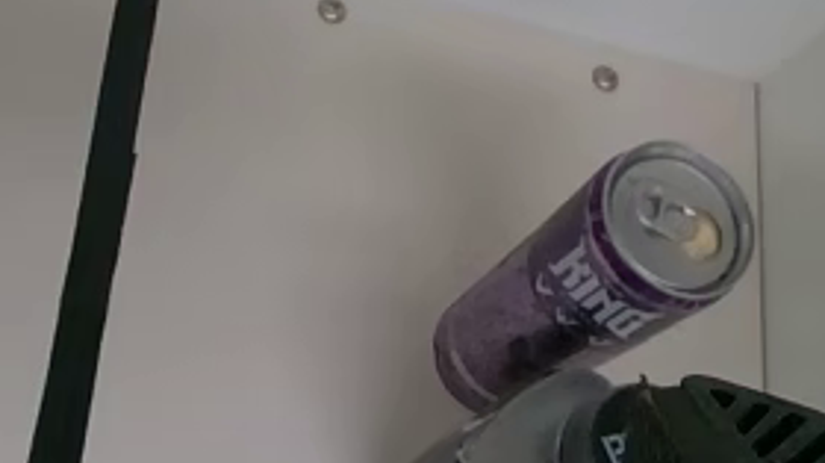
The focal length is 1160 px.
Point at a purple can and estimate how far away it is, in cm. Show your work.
Pixel: (652, 240)
Endpoints: (553, 215), (625, 347)
Span in the image = √((625 - 553)² + (347 - 215)²) = 150 px
True span ≈ 5.1 cm
Depth = focal length · true span / span in the image = 1160 · 5.1 / 150 = 39.4 cm
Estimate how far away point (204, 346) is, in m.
0.47
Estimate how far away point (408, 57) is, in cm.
54.3
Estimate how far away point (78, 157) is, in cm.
48.7
